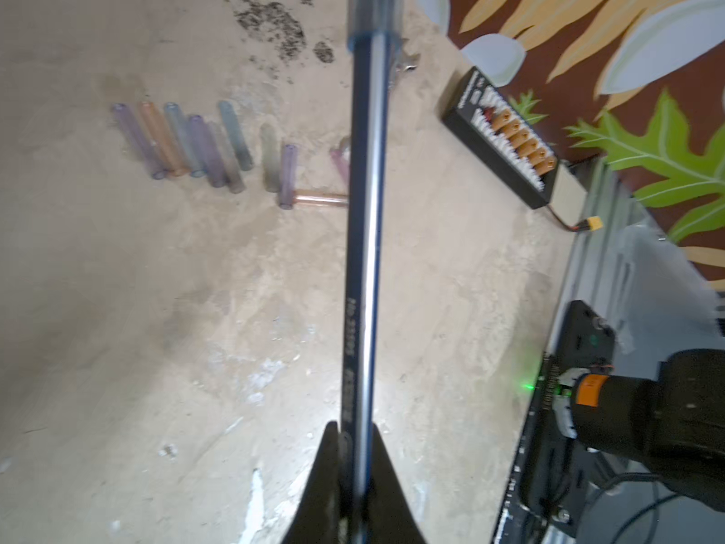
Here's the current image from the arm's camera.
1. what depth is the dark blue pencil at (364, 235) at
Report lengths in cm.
About 5.9 cm.
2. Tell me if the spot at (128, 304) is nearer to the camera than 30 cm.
Yes.
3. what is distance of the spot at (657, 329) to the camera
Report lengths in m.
It's roughly 0.406 m from the lens.
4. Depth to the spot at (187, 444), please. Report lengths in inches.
I'd estimate 7.0 in.
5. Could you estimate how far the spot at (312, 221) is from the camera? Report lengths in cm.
About 23.4 cm from the camera.
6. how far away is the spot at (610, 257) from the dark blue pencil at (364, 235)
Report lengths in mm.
That's roughly 449 mm.
